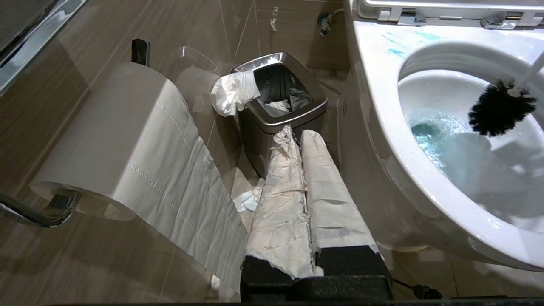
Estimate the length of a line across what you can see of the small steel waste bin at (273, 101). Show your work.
True size ≈ 21.6 cm
Edge pixels: (240, 130), (309, 73)
Apparent size = sqrt((309 - 240)^2 + (130 - 73)^2) = 89 px
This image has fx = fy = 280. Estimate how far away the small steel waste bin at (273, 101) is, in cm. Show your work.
Depth = focal length * true size / apparent size = 280 * 21.6 / 89 = 68.0 cm
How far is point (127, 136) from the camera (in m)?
0.19
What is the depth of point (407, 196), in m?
0.40
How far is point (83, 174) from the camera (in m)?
0.17
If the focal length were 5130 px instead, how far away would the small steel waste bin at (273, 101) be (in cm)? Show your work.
Depth = focal length * true size / apparent size = 5130 * 21.6 / 89 = 1245.0 cm
